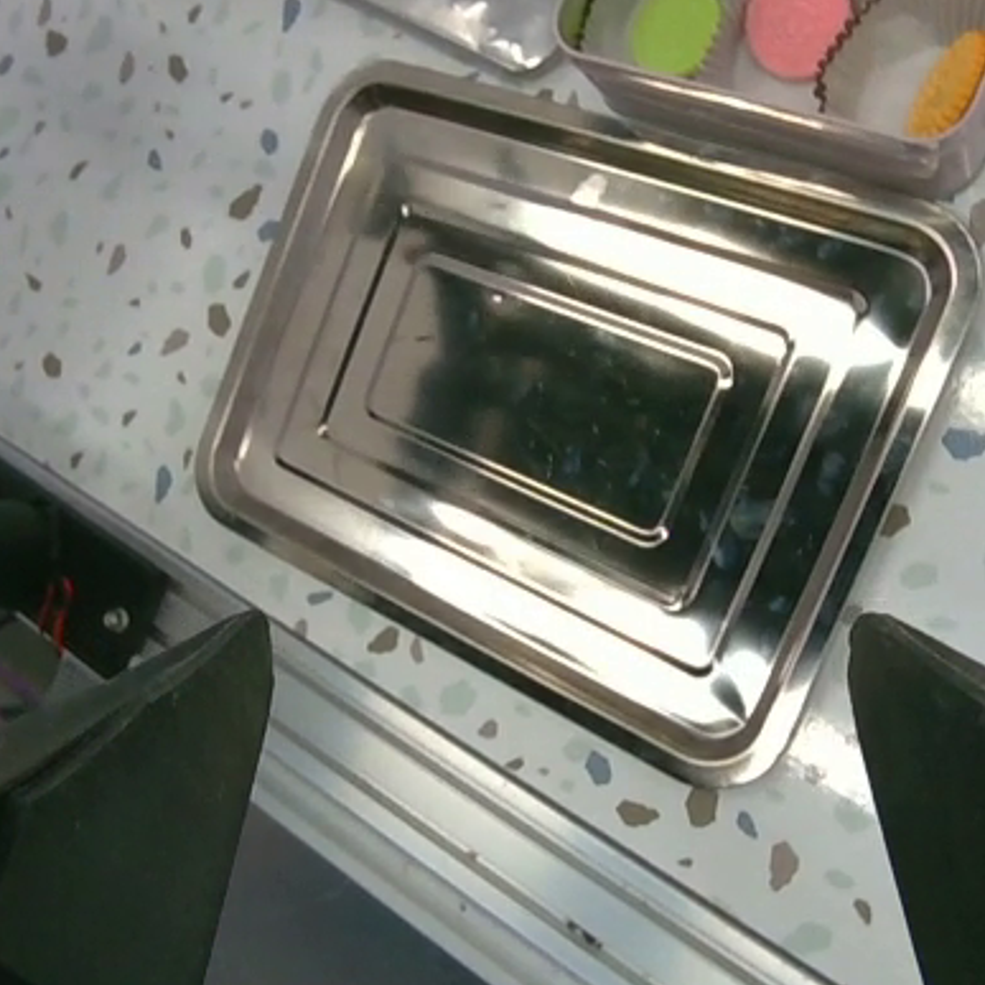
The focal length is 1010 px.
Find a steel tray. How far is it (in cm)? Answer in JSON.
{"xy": [579, 390], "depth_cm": 46.7}
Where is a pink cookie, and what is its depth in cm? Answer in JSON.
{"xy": [797, 8], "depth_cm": 40.8}
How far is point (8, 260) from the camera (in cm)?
63.8
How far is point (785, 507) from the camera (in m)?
0.42
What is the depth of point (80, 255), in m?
0.61
